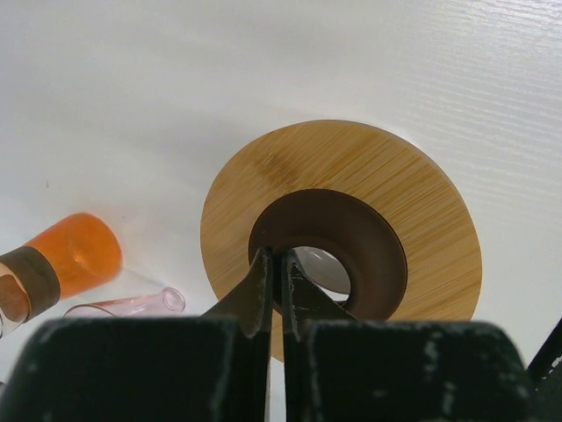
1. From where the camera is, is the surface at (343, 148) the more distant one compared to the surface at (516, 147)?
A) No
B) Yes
A) No
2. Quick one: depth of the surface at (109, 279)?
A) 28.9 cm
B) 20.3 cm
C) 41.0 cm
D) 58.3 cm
C) 41.0 cm
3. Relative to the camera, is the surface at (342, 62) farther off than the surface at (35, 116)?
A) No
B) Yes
A) No
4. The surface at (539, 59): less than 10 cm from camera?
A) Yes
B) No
B) No
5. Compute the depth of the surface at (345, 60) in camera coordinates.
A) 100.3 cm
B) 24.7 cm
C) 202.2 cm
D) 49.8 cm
B) 24.7 cm
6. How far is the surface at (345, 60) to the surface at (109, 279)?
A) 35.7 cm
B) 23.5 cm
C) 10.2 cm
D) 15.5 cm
A) 35.7 cm
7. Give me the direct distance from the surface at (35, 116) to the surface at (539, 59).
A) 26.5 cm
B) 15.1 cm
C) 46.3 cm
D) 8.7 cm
C) 46.3 cm
